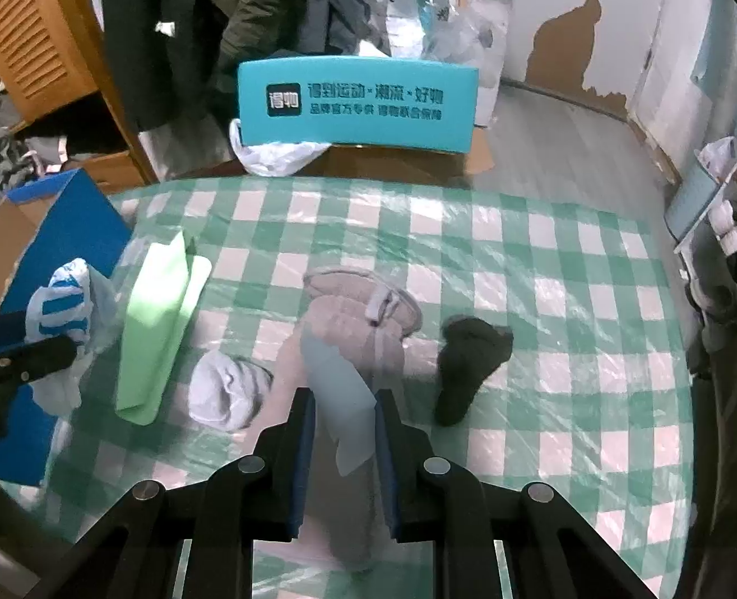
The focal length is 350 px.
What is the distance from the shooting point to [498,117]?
1100 millimetres

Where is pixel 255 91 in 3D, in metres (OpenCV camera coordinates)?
(-0.157, -0.305, 0.417)

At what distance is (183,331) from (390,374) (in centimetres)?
18.4

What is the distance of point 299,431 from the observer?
0.089 meters

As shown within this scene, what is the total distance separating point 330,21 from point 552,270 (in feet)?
1.463

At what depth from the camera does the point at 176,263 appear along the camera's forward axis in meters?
0.283

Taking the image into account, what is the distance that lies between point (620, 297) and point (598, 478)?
171mm

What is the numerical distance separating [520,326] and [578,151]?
1134 mm

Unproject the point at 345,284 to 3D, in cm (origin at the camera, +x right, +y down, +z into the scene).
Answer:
(-1.6, -1.0, 23.7)

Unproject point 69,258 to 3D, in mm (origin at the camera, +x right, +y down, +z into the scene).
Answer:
(-280, -43, 234)

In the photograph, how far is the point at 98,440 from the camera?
21.0cm

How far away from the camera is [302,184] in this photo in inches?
13.33

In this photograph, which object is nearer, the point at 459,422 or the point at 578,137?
the point at 459,422

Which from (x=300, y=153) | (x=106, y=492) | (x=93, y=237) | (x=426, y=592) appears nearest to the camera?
(x=426, y=592)

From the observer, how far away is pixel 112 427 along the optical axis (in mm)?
218

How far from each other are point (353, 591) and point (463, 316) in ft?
0.751

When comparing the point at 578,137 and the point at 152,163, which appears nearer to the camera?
the point at 152,163

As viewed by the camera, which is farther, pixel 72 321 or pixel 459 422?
pixel 459 422

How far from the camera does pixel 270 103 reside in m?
0.431

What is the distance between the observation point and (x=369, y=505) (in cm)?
18.7

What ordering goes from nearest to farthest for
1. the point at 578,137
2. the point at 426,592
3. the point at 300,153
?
the point at 426,592 → the point at 300,153 → the point at 578,137

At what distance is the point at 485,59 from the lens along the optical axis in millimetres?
424

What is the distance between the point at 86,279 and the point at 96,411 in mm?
162
